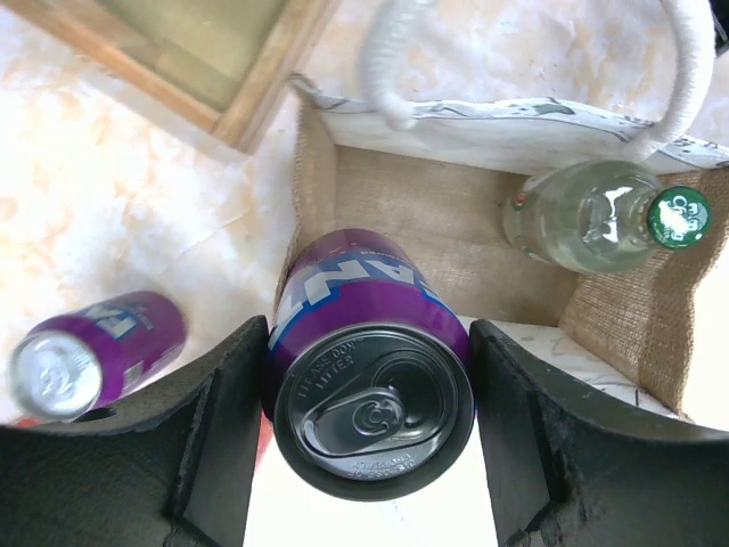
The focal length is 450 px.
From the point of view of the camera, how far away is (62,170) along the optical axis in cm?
34.8

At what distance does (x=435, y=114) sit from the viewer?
20.9cm

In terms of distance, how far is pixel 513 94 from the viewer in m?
0.339

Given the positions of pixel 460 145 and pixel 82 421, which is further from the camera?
pixel 460 145

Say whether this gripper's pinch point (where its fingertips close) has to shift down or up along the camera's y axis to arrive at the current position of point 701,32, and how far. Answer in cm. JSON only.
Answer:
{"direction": "up", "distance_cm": 9.1}

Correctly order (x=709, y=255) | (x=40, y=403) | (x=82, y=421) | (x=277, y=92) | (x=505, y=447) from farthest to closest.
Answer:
(x=277, y=92), (x=40, y=403), (x=709, y=255), (x=505, y=447), (x=82, y=421)

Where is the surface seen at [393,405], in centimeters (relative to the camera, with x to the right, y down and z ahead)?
(0.6, 3.4, 11.6)

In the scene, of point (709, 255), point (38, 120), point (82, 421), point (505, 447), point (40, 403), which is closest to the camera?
point (82, 421)

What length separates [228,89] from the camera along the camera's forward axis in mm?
335

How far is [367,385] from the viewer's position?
115 mm

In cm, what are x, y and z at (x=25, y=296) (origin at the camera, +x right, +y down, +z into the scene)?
(-28.3, 1.9, 36.1)

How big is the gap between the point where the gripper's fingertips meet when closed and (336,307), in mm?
33

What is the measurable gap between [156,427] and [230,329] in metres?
0.308

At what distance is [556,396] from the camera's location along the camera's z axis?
0.084m

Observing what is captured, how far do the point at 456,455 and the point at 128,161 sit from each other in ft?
1.115

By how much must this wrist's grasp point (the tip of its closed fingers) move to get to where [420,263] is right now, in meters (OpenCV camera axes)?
(0.039, -0.027, 0.204)

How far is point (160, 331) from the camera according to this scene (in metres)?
0.315

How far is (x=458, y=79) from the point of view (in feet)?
1.109

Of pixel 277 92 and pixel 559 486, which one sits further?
pixel 277 92

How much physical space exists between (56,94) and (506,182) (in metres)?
0.356

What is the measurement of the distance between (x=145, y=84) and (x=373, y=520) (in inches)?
14.98

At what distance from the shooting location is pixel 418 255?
352mm

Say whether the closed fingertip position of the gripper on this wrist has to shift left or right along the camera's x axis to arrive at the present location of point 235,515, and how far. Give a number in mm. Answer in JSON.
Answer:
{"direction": "left", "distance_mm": 33}

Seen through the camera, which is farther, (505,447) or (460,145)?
(460,145)

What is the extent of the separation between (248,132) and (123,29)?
0.328 feet

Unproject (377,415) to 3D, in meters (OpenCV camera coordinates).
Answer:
(0.002, 0.037, 0.116)

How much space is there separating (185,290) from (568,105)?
302 millimetres
